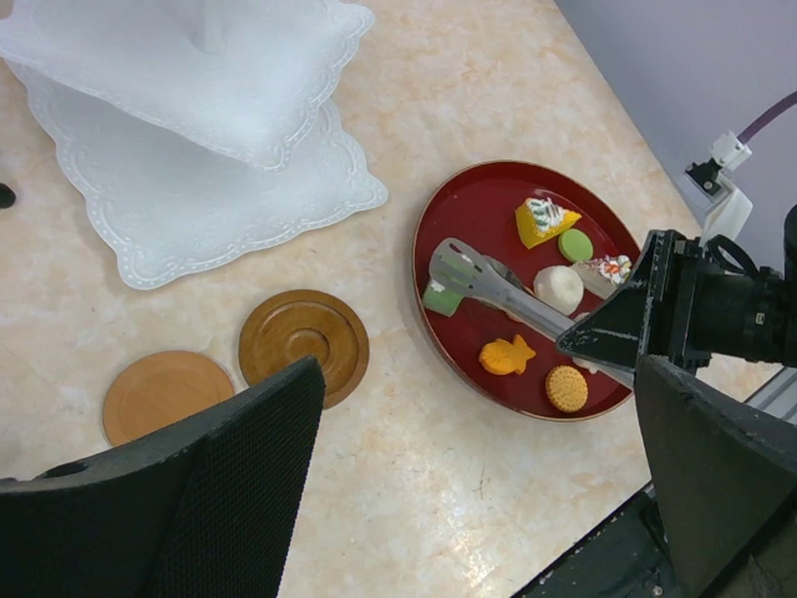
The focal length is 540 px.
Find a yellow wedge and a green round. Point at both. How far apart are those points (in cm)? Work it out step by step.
Yellow wedge: at (544, 221), depth ~ 59.2 cm
Green round: at (575, 246), depth ~ 63.6 cm
Gap in the image plane ~ 4.8 cm
Depth gap = 63.6 - 59.2 = 4.4 cm
Distance = sqrt(gap in the image plane**2 + depth gap**2) = sqrt(4.8**2 + 4.4**2) = 6.5 cm
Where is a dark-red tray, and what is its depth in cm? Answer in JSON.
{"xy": [477, 218], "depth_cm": 60.4}
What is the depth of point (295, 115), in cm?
39.1
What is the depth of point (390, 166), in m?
0.586
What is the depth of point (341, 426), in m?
0.463
